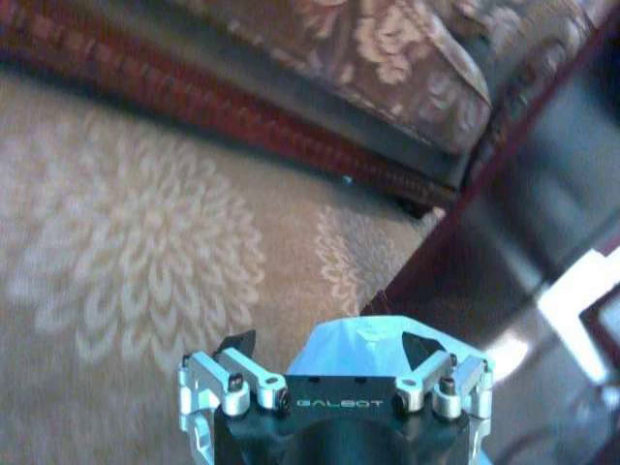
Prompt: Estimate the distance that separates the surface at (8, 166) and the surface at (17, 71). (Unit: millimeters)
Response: Around 193 millimeters

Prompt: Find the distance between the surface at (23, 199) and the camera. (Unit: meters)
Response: Around 0.460 meters

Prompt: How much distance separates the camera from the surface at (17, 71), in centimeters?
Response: Around 57.3 centimeters

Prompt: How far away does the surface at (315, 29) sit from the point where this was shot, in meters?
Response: Around 0.580 meters

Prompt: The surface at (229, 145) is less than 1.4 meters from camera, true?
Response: Yes

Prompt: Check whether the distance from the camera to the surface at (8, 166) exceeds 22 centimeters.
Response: Yes

